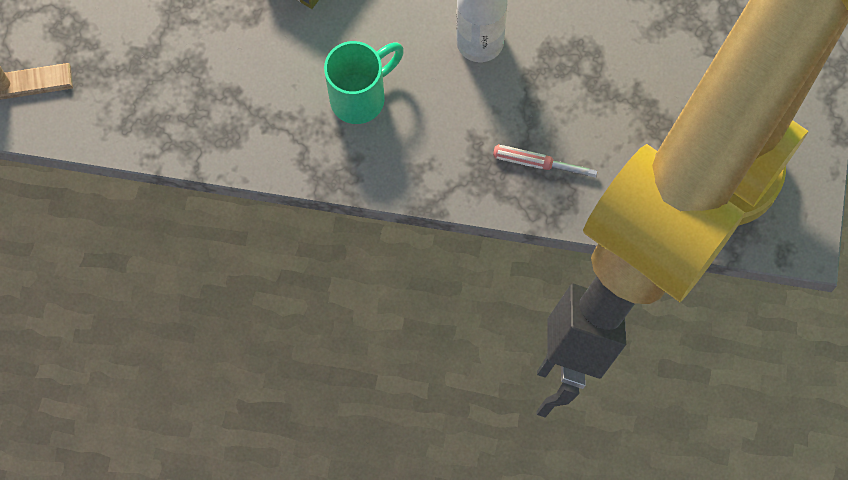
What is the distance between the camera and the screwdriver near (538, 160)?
1.82 meters

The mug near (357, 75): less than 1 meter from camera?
No

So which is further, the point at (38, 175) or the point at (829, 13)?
The point at (38, 175)

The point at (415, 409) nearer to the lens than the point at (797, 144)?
No

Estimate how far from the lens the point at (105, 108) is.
1.87 meters

